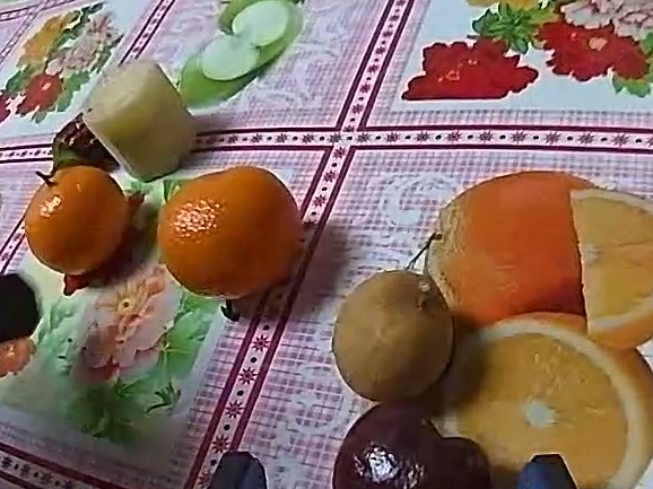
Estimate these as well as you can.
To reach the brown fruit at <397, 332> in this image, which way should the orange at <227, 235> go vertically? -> down
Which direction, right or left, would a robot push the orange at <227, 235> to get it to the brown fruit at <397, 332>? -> right
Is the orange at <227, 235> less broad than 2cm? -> No
